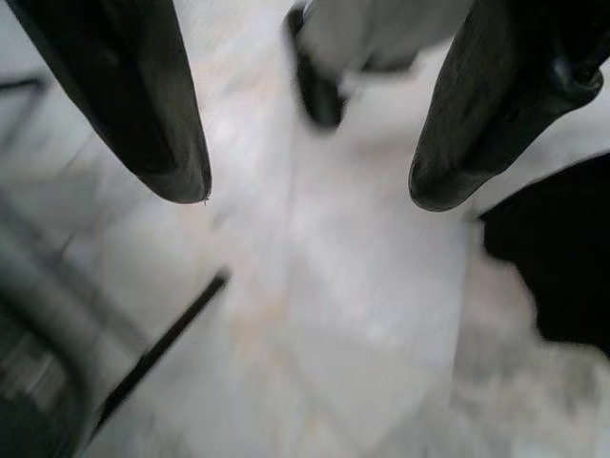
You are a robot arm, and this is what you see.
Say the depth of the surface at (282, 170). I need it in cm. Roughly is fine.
61 cm.

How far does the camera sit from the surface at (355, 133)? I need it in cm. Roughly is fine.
62 cm.

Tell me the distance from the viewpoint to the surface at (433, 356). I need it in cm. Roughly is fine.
69 cm.

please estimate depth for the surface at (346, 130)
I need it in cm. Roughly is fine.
61 cm.

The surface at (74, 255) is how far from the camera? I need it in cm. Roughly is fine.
62 cm.

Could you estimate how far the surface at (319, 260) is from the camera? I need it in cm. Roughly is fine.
64 cm.

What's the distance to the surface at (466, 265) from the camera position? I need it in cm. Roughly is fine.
67 cm.

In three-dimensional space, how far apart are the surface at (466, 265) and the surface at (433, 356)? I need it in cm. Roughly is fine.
17 cm.

